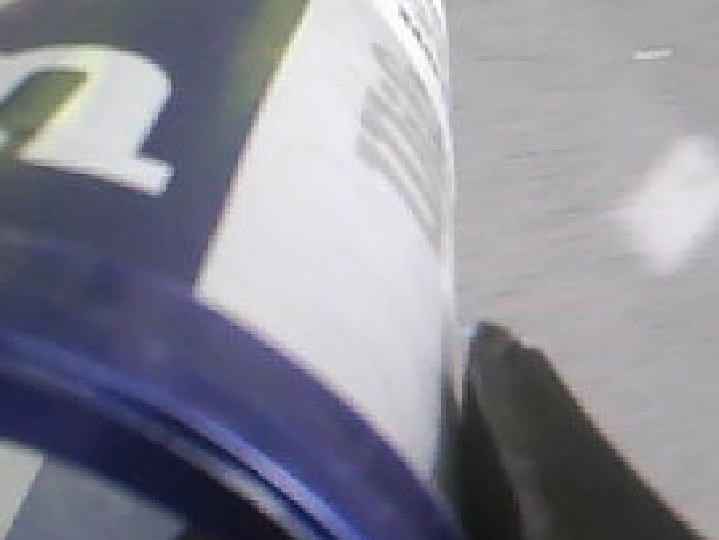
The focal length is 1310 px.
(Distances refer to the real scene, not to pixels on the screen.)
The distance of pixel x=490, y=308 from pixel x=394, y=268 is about 0.27 m.
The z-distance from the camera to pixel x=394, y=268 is 0.12 m.
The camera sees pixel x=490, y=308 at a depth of 0.39 m.
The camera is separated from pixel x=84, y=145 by 0.10 m.
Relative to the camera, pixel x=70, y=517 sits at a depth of 0.18 m.
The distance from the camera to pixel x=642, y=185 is 0.42 m.
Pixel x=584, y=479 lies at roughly 0.09 m from the camera.
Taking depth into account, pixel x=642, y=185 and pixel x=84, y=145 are 0.34 m apart.
